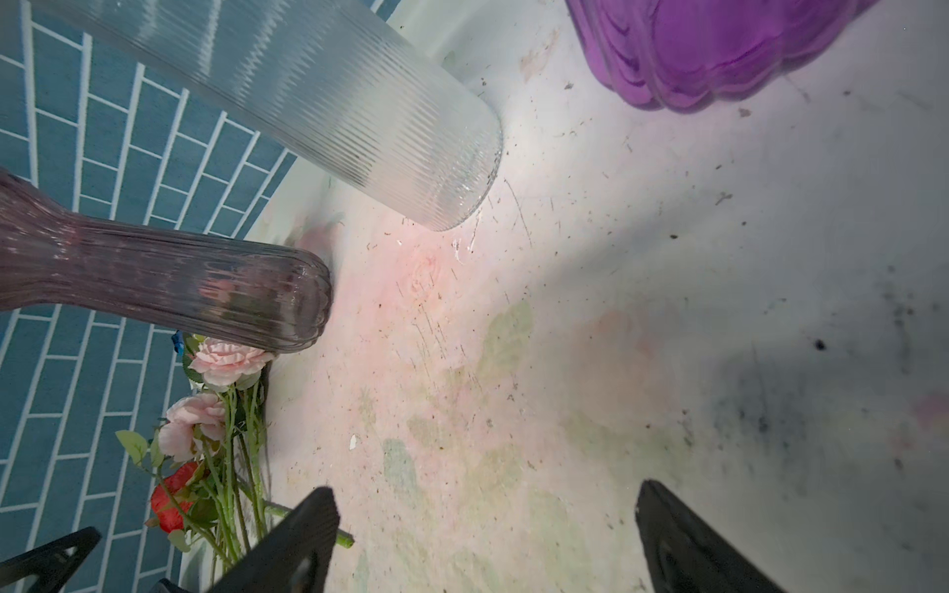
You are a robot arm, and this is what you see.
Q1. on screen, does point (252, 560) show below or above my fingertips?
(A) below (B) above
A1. A

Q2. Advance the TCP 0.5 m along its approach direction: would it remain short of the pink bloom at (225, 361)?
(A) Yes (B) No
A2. B

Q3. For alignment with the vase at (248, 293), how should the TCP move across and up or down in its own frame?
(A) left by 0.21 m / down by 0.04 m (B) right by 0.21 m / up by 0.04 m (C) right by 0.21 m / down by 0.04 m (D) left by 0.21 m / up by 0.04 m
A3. A

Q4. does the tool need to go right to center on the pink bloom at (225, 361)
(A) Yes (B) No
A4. B

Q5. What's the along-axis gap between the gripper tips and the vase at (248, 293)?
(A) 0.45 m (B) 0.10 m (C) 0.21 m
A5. C

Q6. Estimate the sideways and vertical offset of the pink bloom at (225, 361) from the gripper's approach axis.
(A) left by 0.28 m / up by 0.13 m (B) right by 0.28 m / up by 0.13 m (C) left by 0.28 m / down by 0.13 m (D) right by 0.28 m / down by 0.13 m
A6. C

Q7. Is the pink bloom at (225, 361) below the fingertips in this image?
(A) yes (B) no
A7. B

